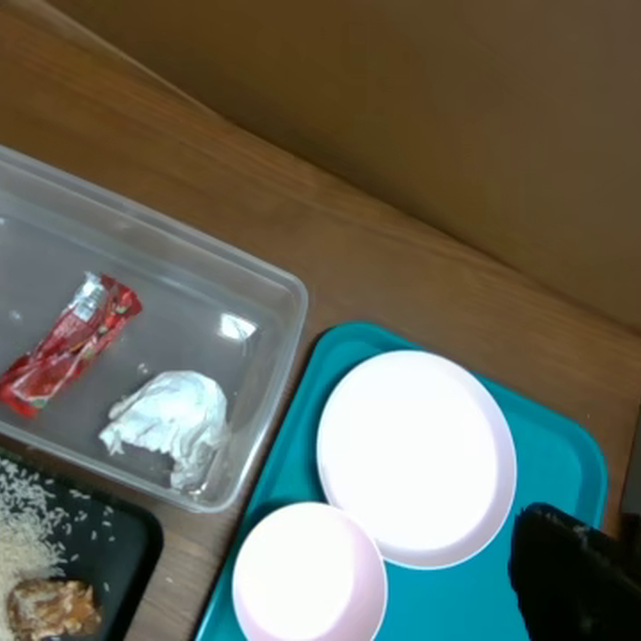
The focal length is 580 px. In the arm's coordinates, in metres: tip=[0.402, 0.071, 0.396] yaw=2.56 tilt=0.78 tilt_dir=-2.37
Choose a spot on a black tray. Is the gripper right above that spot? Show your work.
Black tray: at (113, 540)
Going straight down, the gripper lands at: (134, 507)
Offset right in the image ~ -0.015 m
Offset up in the image ~ -0.025 m
Image right, in the arm's axes = (cos(yaw), sin(yaw)) = (cos(2.56), sin(2.56)) = (-0.836, 0.549)
Image up, in the arm's axes = (-sin(yaw), cos(yaw)) = (-0.549, -0.836)
Move = offset right * image right + offset up * image up = -0.015 * (-0.836, 0.549) + (-0.025) * (-0.549, -0.836) = (0.026, 0.013) m
New position = tip + move = (0.402, 0.071) + (0.026, 0.013) = (0.428, 0.084) m
Distance to move = sqrt(0.026**2 + 0.013**2) = 0.029 m
Lined up (within 0.02 m)? 0.029 >= 0.02, so no
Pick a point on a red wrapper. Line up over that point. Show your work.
Red wrapper: at (104, 305)
Going straight down, the gripper lands at: (134, 507)
Offset right in the image ~ -0.035 m
Offset up in the image ~ 0.161 m
Image right, in the arm's axes = (cos(yaw), sin(yaw)) = (cos(2.56), sin(2.56)) = (-0.836, 0.549)
Image up, in the arm's axes = (-sin(yaw), cos(yaw)) = (-0.549, -0.836)
Move = offset right * image right + offset up * image up = -0.035 * (-0.836, 0.549) + 0.161 * (-0.549, -0.836) = (-0.059, -0.154) m
New position = tip + move = (0.402, 0.071) + (-0.059, -0.154) = (0.343, -0.083) m
Distance to move = sqrt((-0.059)**2 + (-0.154)**2) = 0.165 m
Lined up to begin with (within 0.02 m)? 0.165 >= 0.02, so no
